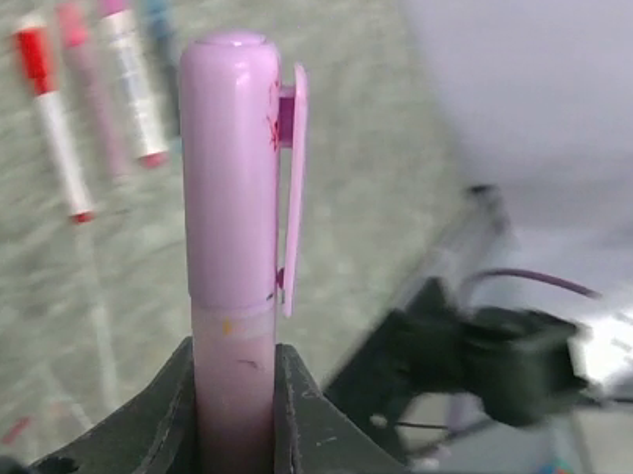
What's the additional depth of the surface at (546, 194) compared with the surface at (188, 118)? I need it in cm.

About 65.7 centimetres.

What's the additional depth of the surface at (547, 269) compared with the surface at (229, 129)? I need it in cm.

About 70.1 centimetres.

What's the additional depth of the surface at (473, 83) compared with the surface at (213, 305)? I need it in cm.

About 62.8 centimetres.

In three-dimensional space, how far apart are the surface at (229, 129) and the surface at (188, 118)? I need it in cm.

About 0.6 centimetres.

